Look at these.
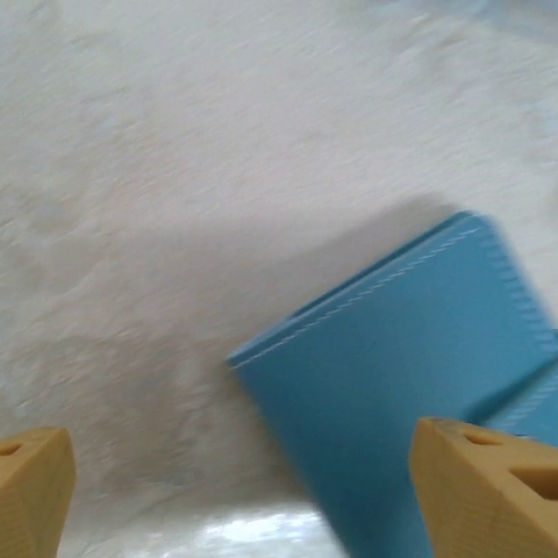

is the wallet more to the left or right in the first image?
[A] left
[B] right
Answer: [B] right
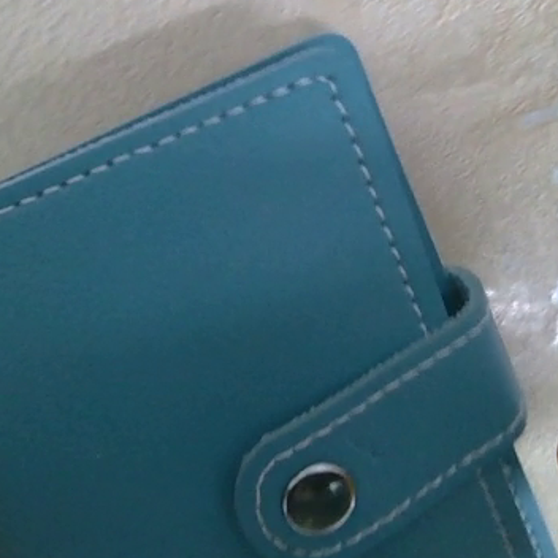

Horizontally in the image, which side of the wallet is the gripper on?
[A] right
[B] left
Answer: [A] right
